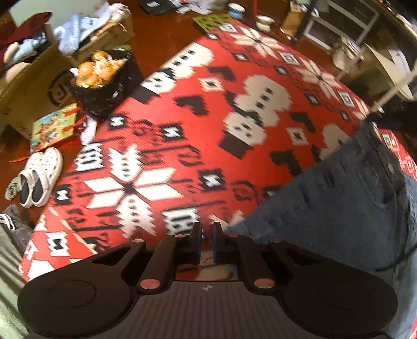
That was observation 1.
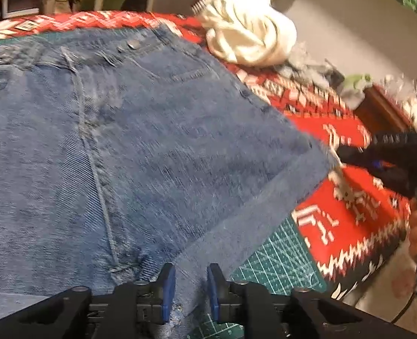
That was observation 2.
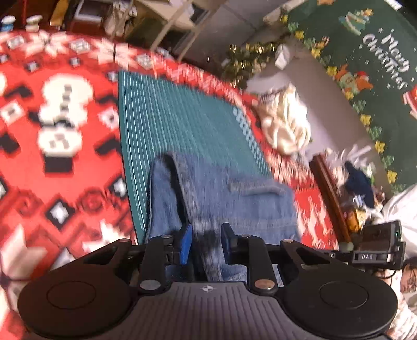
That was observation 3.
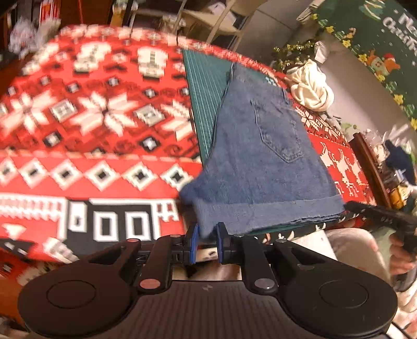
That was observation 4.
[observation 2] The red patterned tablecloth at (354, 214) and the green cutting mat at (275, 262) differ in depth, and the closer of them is the green cutting mat.
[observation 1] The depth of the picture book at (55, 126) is 64.6 cm.
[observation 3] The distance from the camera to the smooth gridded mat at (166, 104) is 27.7 cm.
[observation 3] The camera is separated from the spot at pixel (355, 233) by 77.1 cm.
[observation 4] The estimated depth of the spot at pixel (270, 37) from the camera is 139.1 cm.
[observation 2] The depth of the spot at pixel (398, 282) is 26.7 cm.
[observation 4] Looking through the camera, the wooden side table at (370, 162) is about 71.4 cm away.
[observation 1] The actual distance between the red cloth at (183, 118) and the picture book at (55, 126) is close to 81.1 cm.
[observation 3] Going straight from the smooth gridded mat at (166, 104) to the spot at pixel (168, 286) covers 27.1 cm.
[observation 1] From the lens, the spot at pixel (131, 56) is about 59.6 cm away.
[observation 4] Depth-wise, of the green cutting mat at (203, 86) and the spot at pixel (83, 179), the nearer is the spot at pixel (83, 179).
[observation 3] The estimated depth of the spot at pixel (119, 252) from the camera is 7.8 cm.
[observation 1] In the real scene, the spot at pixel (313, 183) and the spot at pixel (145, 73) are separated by 96.7 cm, point to point.
